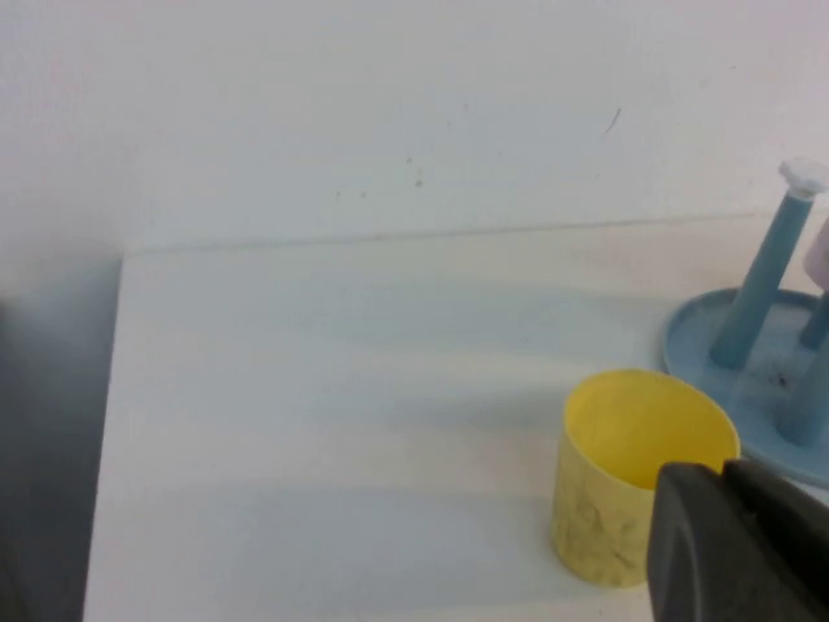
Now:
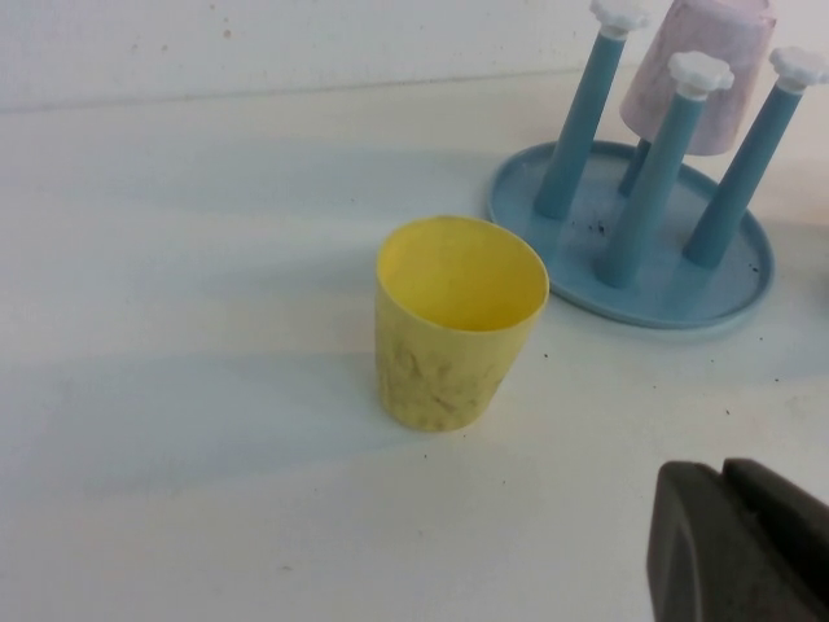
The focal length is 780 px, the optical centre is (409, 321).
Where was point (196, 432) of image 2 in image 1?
[378, 562]
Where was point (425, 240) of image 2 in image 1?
[608, 392]
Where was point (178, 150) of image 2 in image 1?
[367, 286]
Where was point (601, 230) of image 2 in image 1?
[782, 382]
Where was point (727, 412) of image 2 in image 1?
out of view
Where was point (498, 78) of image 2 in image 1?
[669, 222]
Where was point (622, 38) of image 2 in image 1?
[810, 199]
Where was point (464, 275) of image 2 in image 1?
[646, 428]
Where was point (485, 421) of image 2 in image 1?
hidden
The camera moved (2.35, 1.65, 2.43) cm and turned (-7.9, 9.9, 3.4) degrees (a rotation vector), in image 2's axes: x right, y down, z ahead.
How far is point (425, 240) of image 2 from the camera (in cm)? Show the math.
Match in image 1: (608, 392)
Lens distortion: small
Without the rotation = (608, 392) rotated by (7.9, -9.9, -3.4) degrees = (469, 276)
Parallax in x = 469 - 425 = 44 px
Pixels from centre = 469 - 409 = 60 px
Depth = (focal length * move right - pixels from centre * move ahead) / parallax = (780 * 2.35 - 60 * 2.43) / 44 = (1833 - 145.8) / 44 = 1687.2 / 44 = 38.3 cm
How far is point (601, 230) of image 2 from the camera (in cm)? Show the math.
Match in image 1: (782, 382)
Lens distortion: small
Without the rotation = (782, 382) rotated by (7.9, -9.9, -3.4) degrees = (627, 257)
Parallax in y = 257 - 230 = 27 px
Pixels from centre = 257 - 321 = -64 px
Depth = (focal length * move down - pixels from centre * move ahead) / parallax = (780 * 1.65 - (-64) * 2.43) / 27 = (1287 - (-155.52)) / 27 = 1442.52 / 27 = 53.4 cm
